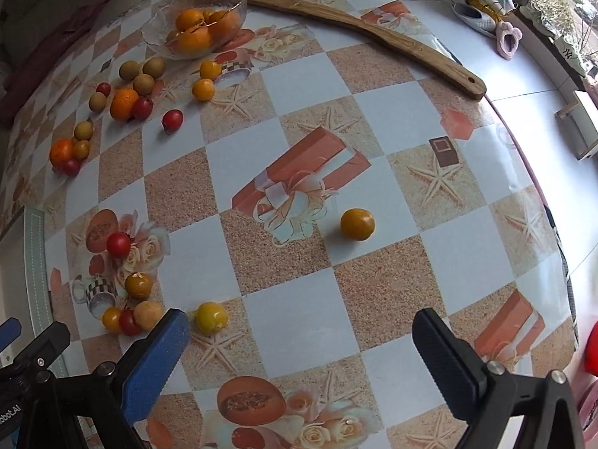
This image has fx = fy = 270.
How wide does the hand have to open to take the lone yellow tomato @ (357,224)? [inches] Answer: The lone yellow tomato @ (357,224): about 0.9 inches.
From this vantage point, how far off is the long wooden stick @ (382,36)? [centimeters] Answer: It's 19.8 centimeters away.
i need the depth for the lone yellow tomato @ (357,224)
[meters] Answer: Estimated at 0.166 meters.
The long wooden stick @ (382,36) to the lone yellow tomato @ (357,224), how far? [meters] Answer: approx 0.195 meters
